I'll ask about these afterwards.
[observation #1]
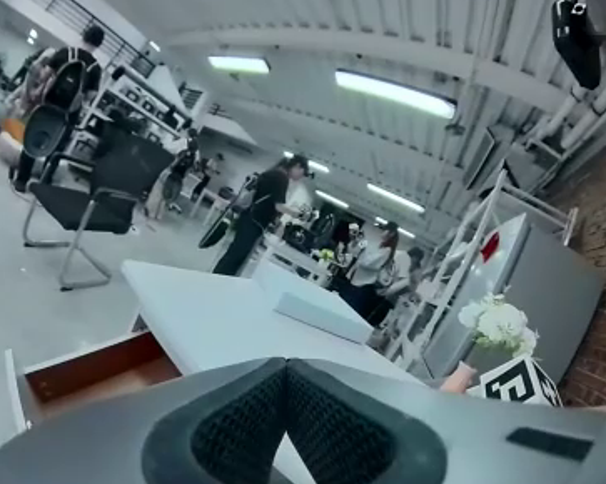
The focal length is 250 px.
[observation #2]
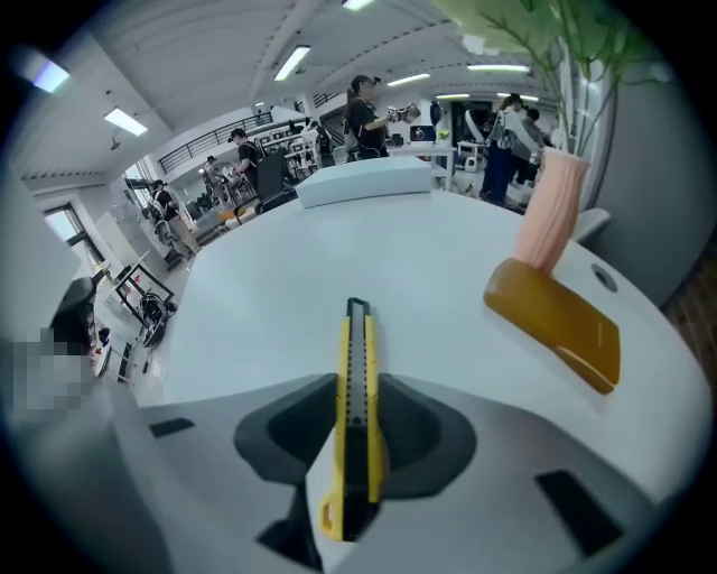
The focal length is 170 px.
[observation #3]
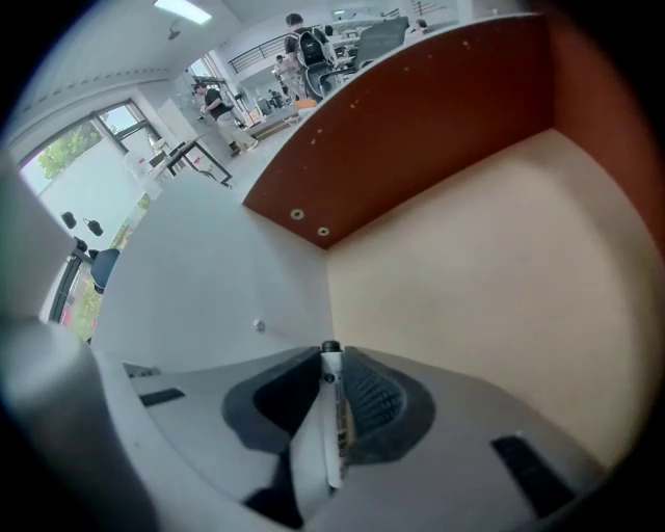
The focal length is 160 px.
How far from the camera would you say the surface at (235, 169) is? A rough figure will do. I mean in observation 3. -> Around 2.0 m.
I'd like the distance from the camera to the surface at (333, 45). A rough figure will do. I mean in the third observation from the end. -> Roughly 2.2 m.
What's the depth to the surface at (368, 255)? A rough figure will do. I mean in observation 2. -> I'd say 0.2 m.
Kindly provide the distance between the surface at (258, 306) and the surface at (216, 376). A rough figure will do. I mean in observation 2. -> Approximately 0.1 m.
